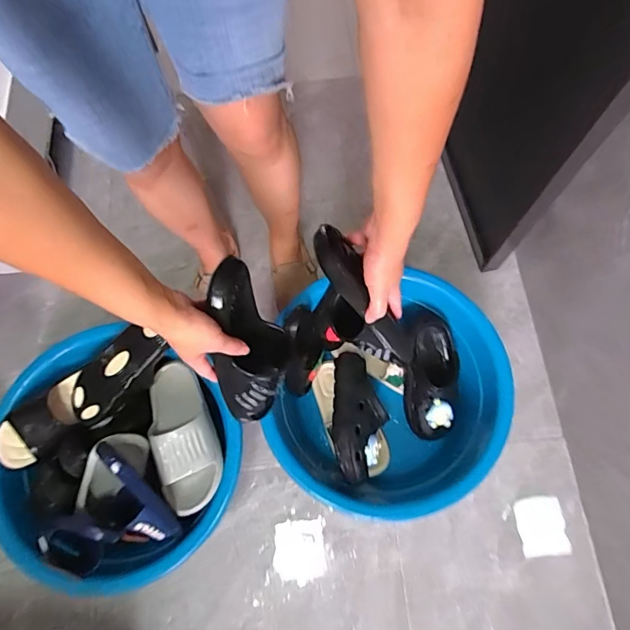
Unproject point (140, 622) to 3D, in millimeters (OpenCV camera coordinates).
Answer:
(-331, 585, 884)

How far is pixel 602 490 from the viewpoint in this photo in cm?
83.4

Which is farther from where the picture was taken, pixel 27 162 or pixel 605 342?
pixel 605 342

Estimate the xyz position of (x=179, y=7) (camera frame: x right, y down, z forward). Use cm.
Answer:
(-14.9, -33.9, 51.3)

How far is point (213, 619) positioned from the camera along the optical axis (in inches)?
35.05

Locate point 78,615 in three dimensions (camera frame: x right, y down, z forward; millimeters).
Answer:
(-443, 564, 872)

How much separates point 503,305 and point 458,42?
0.842 m

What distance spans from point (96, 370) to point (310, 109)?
2.859 feet

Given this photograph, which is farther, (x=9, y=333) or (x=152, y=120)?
(x=9, y=333)

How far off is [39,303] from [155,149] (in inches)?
26.21

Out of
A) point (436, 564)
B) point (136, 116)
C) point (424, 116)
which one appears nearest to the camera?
point (424, 116)

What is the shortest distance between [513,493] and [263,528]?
506 mm

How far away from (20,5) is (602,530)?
1131mm

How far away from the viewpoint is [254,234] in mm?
1199

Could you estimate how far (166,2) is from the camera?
1.698 ft

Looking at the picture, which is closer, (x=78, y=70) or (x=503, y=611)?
(x=78, y=70)

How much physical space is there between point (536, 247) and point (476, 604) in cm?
72.5

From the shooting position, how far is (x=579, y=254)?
858 mm

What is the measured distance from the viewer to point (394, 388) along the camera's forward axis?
0.981m

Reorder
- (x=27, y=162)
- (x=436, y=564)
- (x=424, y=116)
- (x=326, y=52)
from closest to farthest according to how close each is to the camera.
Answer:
(x=27, y=162)
(x=424, y=116)
(x=436, y=564)
(x=326, y=52)

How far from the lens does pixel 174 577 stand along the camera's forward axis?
2.986 feet

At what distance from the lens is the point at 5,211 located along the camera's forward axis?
1.033ft

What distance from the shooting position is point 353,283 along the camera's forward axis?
21.17 inches
